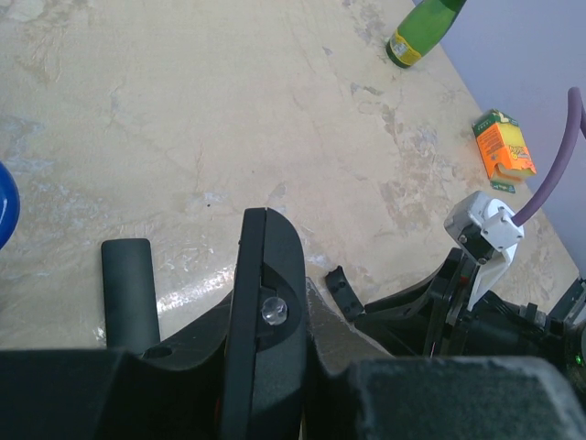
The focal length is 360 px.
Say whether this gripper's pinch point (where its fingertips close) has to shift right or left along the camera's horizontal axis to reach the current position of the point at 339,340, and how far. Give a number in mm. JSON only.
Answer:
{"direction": "right", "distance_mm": 17}

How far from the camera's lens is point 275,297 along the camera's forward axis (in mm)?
65

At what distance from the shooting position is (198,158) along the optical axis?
0.37 m

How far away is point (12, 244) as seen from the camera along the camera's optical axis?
26.8 centimetres

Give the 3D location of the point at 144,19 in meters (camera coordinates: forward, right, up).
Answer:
(0.405, -0.178, 0.233)

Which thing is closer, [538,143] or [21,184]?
[21,184]

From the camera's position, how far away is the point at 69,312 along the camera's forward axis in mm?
269

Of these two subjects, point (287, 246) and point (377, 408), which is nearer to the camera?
point (377, 408)

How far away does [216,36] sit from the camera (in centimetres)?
44.9

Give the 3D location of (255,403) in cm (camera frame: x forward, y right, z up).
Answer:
(5.5, -0.7, -2.8)

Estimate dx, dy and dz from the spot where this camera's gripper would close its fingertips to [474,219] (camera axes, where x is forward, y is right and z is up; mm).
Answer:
(88, 125, 27)

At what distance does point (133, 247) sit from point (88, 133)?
0.401 feet

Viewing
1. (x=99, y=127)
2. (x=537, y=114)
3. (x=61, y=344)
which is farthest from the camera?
(x=537, y=114)

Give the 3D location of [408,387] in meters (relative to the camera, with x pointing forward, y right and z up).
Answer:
(0.031, 0.010, -0.015)

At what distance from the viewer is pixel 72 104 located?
1.082ft

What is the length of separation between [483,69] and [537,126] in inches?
6.29

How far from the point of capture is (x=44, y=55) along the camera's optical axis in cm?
33.4

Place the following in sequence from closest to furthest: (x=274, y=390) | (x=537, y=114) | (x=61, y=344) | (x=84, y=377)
1. (x=84, y=377)
2. (x=274, y=390)
3. (x=61, y=344)
4. (x=537, y=114)

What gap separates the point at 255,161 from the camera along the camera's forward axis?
405 mm

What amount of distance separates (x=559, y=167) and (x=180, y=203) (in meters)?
0.30

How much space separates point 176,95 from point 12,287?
23.8cm

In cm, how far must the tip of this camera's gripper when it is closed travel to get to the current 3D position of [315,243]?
25.6

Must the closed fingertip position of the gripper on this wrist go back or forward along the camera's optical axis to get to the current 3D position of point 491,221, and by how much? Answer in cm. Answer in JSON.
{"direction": "forward", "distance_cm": 8.5}

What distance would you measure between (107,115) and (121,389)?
367 millimetres

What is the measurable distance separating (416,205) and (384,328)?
0.23 metres

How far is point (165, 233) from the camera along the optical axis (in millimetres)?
326

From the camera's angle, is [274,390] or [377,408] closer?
[377,408]
